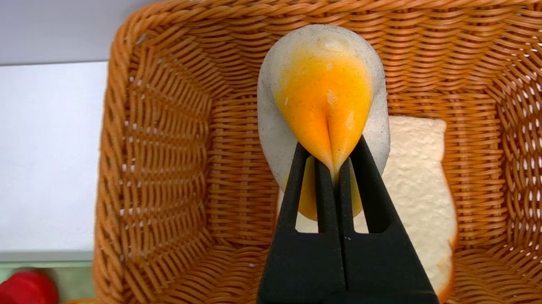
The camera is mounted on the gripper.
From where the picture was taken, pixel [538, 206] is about 8.3in away.
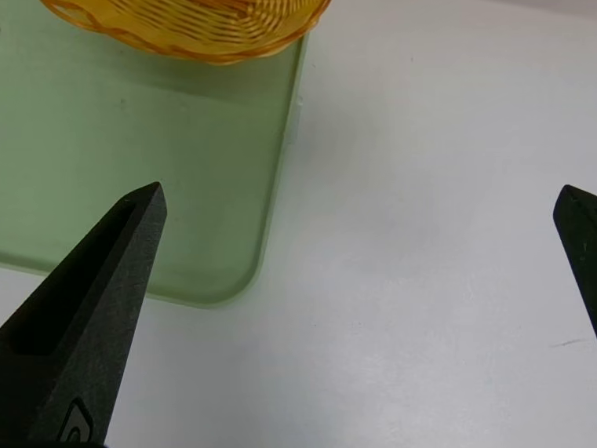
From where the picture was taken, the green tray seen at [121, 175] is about 12.9in away.
